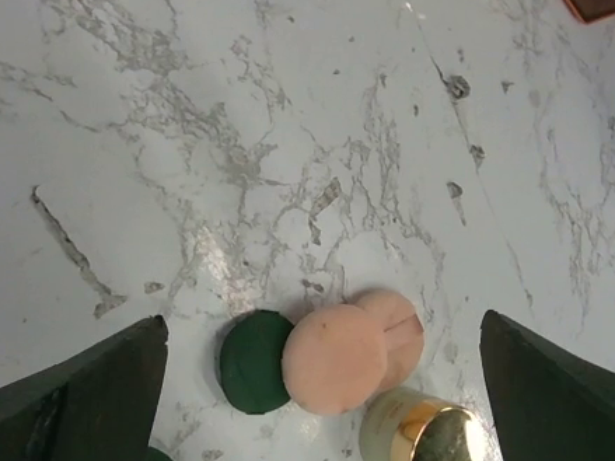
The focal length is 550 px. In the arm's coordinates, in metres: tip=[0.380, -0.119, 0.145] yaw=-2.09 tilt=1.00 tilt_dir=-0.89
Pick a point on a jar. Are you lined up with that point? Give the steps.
Jar: pixel (427, 446)
Going straight down, the gripper lands at: (188, 299)
Offset right in the picture: about 0.116 m
Offset up in the picture: about -0.080 m
Picture right, in the arm's axes = (cos(yaw), sin(yaw)) = (cos(-2.09), sin(-2.09)) = (-0.496, -0.868)
Picture up, in the arm's axes = (-sin(yaw), cos(yaw)) = (0.868, -0.496)
Move = offset right * picture right + offset up * picture up = 0.116 * (-0.496, -0.868) + (-0.080) * (0.868, -0.496) = (-0.127, -0.061) m
Goal = tip + move = (0.380, -0.119) + (-0.127, -0.061) = (0.253, -0.180) m
Distance to move = sqrt((-0.127)^2 + (-0.061)^2) = 0.141 m
Lined up (within 0.02 m)? 0.141 >= 0.02, so no
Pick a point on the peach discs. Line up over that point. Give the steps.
Peach discs: pixel (335, 359)
Going straight down, the gripper lands at: (188, 299)
Offset right in the picture: about 0.071 m
Offset up in the picture: about -0.032 m
Picture right, in the arm's axes = (cos(yaw), sin(yaw)) = (cos(-2.09), sin(-2.09)) = (-0.496, -0.868)
Picture up, in the arm's axes = (-sin(yaw), cos(yaw)) = (0.868, -0.496)
Move = offset right * picture right + offset up * picture up = 0.071 * (-0.496, -0.868) + (-0.032) * (0.868, -0.496) = (-0.063, -0.046) m
Goal = tip + move = (0.380, -0.119) + (-0.063, -0.046) = (0.317, -0.165) m
Distance to move = sqrt((-0.063)^2 + (-0.046)^2) = 0.078 m
Lined up to begin with (within 0.02 m)? 0.078 >= 0.02, so no
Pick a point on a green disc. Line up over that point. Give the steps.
Green disc: pixel (250, 363)
Going straight down, the gripper lands at: (188, 299)
Offset right in the picture: about 0.028 m
Offset up in the picture: about -0.032 m
Picture right, in the arm's axes = (cos(yaw), sin(yaw)) = (cos(-2.09), sin(-2.09)) = (-0.496, -0.868)
Picture up, in the arm's axes = (-sin(yaw), cos(yaw)) = (0.868, -0.496)
Move = offset right * picture right + offset up * picture up = 0.028 * (-0.496, -0.868) + (-0.032) * (0.868, -0.496) = (-0.042, -0.008) m
Goal = tip + move = (0.380, -0.119) + (-0.042, -0.008) = (0.338, -0.127) m
Distance to move = sqrt((-0.042)^2 + (-0.008)^2) = 0.043 m
Lined up to begin with (within 0.02 m)? 0.043 >= 0.02, so no
